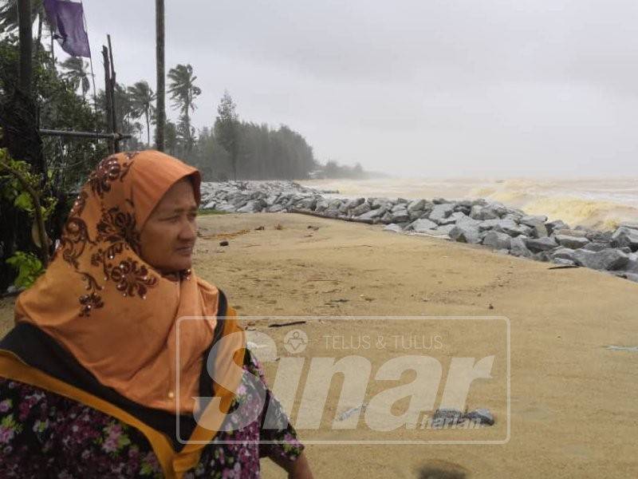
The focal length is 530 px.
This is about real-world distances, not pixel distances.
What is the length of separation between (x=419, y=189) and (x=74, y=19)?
3125 centimetres

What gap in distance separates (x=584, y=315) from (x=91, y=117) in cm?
785

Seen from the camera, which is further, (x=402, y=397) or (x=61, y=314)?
(x=402, y=397)

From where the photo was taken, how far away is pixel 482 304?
17.8ft

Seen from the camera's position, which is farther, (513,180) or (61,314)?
(513,180)

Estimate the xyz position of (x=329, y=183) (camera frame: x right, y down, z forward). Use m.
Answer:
(1.11, -5.81, 54.78)

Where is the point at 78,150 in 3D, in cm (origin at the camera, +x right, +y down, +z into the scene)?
(-327, -121, 720)

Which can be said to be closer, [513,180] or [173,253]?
[173,253]

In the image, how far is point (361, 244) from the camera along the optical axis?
952 centimetres

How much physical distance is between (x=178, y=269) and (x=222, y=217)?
1335 centimetres

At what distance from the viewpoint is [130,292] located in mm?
1209

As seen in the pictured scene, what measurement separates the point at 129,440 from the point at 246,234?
10.5m

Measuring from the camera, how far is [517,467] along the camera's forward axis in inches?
98.7

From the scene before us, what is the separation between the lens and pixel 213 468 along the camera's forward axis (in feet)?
4.14

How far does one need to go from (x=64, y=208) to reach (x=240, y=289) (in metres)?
1.96

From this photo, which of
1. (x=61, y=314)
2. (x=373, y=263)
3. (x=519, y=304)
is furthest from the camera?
(x=373, y=263)

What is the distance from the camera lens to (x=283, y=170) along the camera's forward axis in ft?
202

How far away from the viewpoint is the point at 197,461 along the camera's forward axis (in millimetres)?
1237

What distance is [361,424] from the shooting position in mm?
2902

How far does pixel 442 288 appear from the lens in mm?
6117

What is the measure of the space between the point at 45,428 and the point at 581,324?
4.71 meters

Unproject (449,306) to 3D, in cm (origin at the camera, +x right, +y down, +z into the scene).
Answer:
(131, 67, 532)

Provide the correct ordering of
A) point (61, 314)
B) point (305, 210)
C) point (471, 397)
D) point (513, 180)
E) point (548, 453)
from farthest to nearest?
point (513, 180) → point (305, 210) → point (471, 397) → point (548, 453) → point (61, 314)
